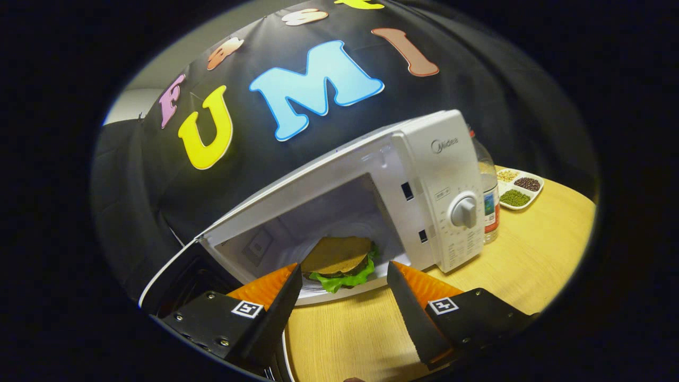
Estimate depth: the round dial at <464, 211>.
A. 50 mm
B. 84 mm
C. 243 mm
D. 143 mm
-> D
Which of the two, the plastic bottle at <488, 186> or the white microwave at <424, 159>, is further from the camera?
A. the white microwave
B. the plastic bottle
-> B
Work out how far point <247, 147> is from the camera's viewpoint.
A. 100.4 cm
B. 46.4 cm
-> B
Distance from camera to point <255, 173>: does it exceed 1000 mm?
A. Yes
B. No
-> B
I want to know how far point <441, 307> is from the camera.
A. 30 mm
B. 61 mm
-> B
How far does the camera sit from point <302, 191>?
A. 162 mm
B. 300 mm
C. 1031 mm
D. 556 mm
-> A
